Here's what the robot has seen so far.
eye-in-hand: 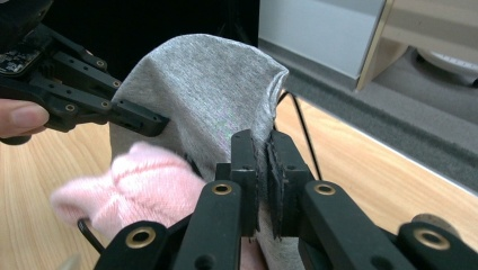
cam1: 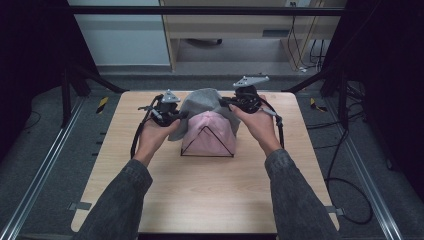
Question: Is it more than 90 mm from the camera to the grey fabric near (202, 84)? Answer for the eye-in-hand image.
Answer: Yes.

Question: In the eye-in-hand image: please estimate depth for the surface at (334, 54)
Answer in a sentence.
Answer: The camera is 1365 mm from the surface at (334, 54).

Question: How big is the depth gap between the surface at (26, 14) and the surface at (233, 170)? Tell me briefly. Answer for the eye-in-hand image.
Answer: About 55 mm.

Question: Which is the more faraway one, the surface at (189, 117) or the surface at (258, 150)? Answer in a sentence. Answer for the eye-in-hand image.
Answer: I'd go with the surface at (189, 117).

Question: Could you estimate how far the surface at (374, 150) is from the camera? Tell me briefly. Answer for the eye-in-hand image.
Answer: Around 363 mm.

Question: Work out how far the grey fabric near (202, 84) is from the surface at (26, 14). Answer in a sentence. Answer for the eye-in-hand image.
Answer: The distance is about 103 mm.

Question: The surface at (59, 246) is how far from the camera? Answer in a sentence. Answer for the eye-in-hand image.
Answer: The camera is 290 mm from the surface at (59, 246).

